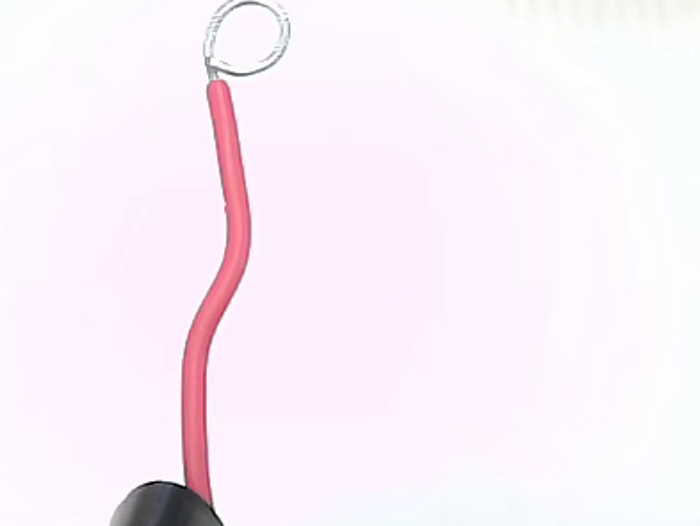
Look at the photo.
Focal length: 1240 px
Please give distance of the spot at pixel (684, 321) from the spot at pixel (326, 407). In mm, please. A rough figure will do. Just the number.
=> 78
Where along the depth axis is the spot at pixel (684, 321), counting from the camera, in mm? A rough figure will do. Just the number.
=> 254
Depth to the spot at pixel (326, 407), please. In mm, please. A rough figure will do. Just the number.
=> 246
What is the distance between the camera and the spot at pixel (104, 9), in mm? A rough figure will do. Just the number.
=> 287
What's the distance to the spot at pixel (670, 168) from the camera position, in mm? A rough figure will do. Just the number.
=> 268
